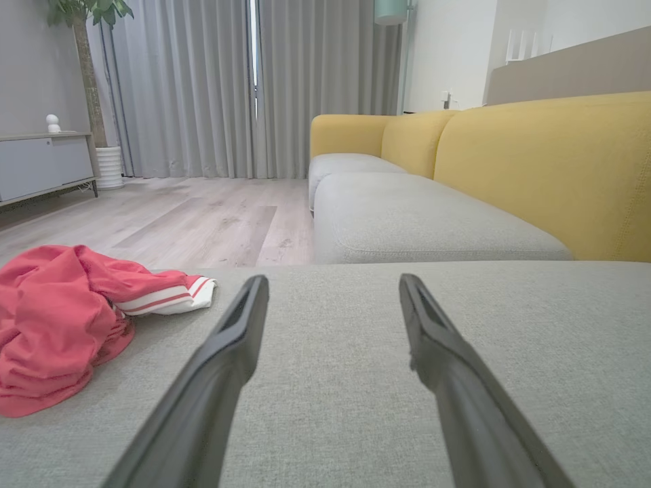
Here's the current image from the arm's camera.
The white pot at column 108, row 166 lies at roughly 288.1 cm from the camera.
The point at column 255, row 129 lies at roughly 361.5 cm from the camera.
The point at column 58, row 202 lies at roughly 244.9 cm from the camera.
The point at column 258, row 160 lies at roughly 370.9 cm from the camera.
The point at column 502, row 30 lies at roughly 170.5 cm from the camera.
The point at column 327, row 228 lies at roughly 90.0 cm from the camera.
